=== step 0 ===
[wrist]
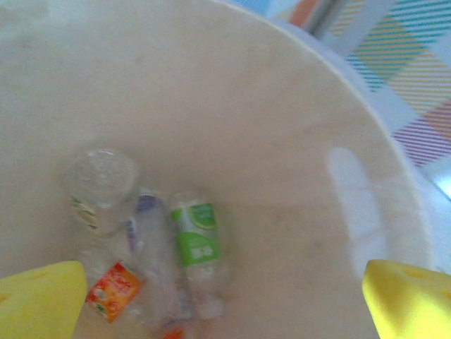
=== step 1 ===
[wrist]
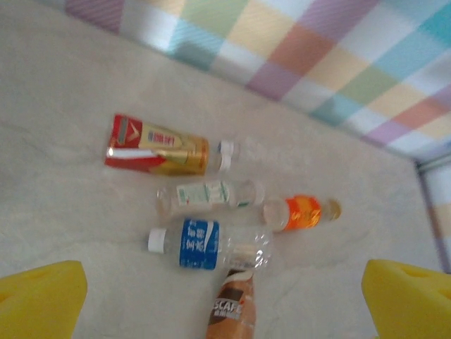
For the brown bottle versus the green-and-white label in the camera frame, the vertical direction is down.
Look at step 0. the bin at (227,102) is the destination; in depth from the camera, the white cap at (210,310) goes closer
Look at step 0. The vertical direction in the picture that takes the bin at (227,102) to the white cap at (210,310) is down.
